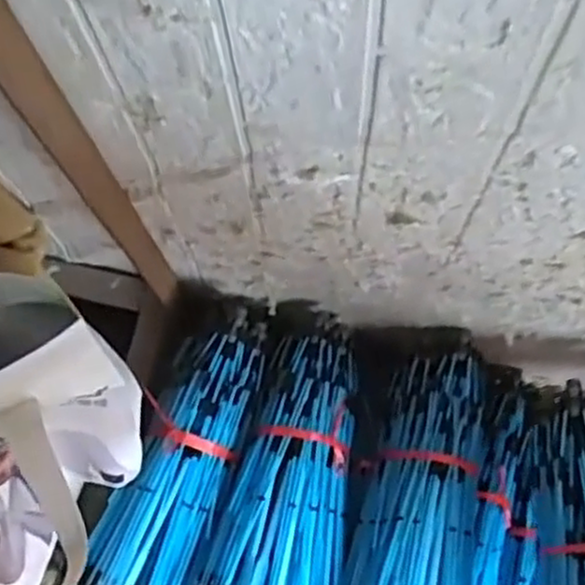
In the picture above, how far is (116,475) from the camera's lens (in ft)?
2.172

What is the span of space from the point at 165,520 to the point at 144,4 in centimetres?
47.0

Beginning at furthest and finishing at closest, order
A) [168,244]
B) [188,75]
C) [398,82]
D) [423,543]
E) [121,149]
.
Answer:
[168,244], [423,543], [121,149], [188,75], [398,82]

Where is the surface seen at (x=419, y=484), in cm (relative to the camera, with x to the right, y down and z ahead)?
(11.8, 18.0, 67.5)

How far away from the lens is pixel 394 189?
20.32 inches

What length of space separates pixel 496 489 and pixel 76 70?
0.579 metres

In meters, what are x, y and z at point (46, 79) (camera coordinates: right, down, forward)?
(-0.149, -0.126, 0.478)

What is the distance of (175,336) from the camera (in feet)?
2.708

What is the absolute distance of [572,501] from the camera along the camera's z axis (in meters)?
0.600

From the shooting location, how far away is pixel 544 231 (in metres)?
0.510

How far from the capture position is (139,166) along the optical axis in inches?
22.98

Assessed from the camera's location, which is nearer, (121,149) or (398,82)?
(398,82)

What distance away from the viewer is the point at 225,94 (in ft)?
1.506

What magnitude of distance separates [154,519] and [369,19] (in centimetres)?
50.4

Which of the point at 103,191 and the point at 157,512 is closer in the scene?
the point at 103,191

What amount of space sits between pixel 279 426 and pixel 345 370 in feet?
0.327

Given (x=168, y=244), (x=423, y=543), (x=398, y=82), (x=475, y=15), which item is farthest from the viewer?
(x=168, y=244)

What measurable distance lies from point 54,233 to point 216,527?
368 mm

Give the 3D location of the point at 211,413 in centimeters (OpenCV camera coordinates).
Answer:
(-8.0, 12.1, 72.6)

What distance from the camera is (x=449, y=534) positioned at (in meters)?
0.655

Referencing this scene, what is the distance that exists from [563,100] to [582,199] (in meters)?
0.101

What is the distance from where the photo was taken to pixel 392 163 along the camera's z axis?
0.482 metres
